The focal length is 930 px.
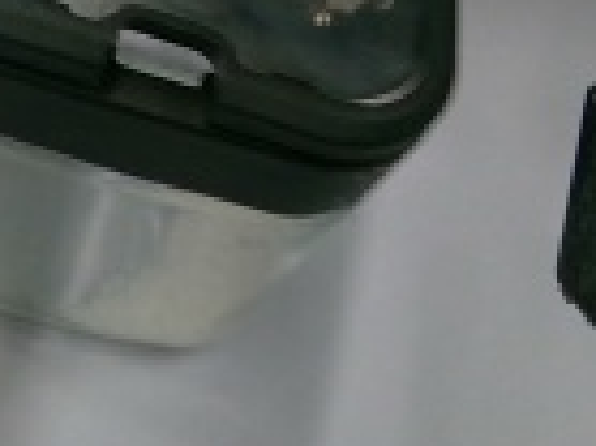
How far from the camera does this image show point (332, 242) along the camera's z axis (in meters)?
0.208

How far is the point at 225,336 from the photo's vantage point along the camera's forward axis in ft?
0.623

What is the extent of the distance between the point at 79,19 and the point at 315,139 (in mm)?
32

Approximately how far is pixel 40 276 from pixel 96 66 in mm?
60

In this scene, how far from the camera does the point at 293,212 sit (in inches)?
5.05

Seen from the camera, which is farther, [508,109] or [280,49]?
[508,109]

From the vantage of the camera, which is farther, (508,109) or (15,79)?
(508,109)

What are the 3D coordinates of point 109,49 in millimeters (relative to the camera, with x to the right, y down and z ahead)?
(-22, -21, 108)

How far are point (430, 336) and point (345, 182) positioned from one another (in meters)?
0.093

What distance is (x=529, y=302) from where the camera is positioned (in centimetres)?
22.1

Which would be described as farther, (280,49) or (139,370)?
(139,370)

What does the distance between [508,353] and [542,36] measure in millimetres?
91

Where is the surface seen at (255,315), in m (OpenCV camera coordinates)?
(-0.009, 0.019, 0.194)

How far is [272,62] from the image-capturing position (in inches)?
4.51

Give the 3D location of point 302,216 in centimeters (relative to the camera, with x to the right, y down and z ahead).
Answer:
(0.0, -0.1, 12.9)

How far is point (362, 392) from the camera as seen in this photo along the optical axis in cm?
19.7

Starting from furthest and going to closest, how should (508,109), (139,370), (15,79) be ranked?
(508,109) → (139,370) → (15,79)

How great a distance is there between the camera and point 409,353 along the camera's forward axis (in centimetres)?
20.5

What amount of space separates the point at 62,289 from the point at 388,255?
0.079 meters

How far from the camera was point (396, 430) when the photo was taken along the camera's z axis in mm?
197

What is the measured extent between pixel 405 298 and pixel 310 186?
0.092 m

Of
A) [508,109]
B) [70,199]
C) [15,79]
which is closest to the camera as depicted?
[15,79]

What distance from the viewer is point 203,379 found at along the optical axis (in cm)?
18.5
